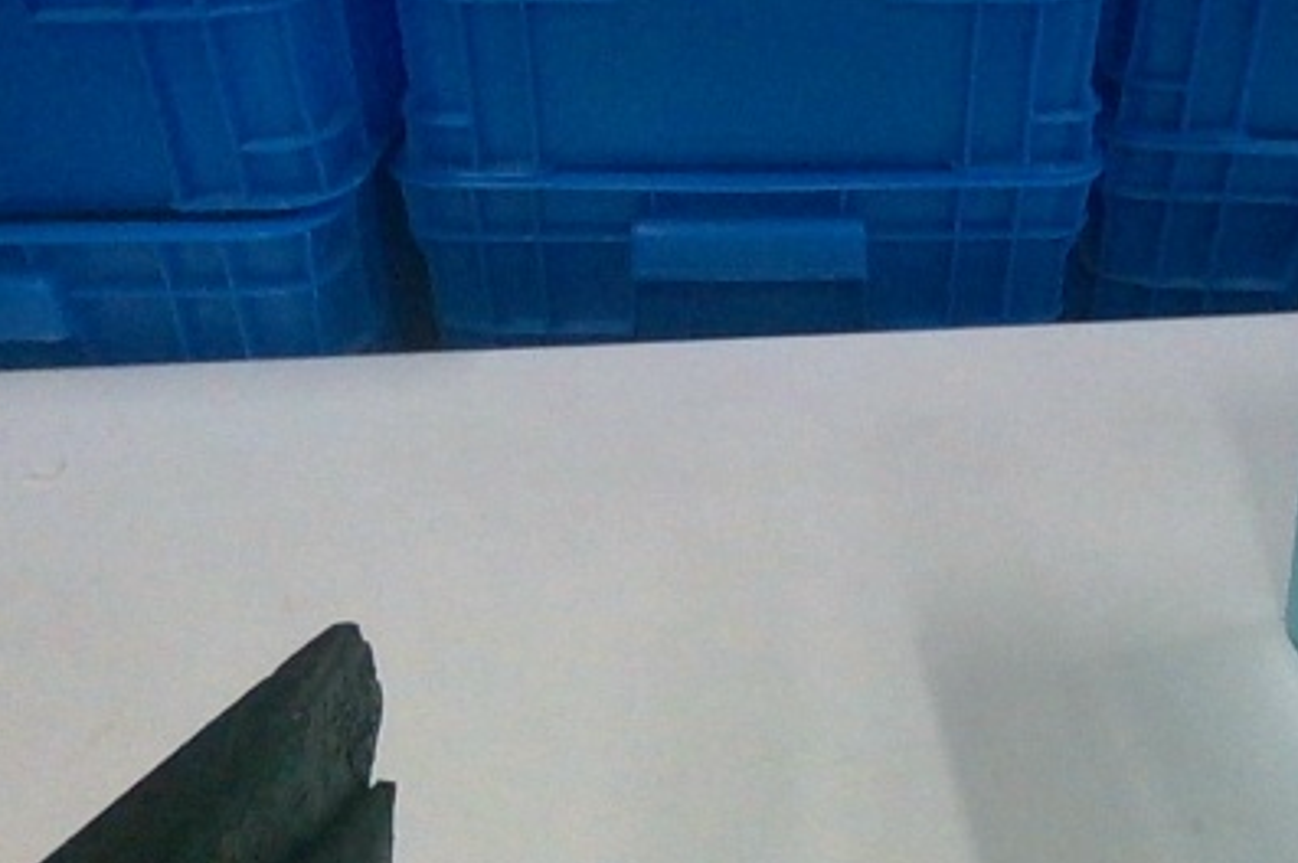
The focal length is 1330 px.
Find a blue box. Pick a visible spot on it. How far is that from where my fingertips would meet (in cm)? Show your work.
Where the fingertips would meet: pixel (924, 645), depth ≈ 10.0 cm
Blue box: pixel (573, 259), depth ≈ 59.2 cm
Ahead = object depth - fingertip depth = 59.2 - 10.0 = 49.2 cm
Right of the fingertips ≈ -11.4 cm
Down from the fingertips ≈ -6.2 cm
Distance = √(ahead² + right² + down²) = √(49.2² + (-11.4)² + (-6.2)²) = 50.9 cm
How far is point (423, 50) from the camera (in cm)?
54.1
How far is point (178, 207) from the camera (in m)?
0.524
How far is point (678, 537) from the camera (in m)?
0.448
